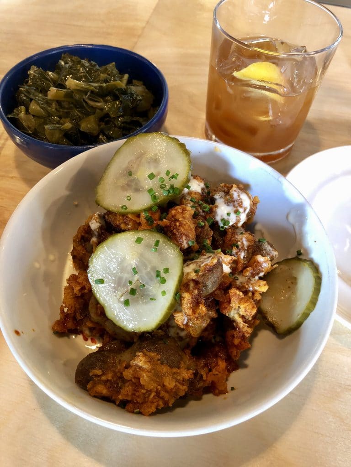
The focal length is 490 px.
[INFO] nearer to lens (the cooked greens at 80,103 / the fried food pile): fried food pile
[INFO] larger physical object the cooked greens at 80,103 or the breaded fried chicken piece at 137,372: cooked greens
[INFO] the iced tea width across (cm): 8
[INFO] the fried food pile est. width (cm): 11
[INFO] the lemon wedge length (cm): 3
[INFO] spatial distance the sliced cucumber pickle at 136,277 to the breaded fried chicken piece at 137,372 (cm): 5
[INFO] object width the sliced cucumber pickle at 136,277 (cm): 5
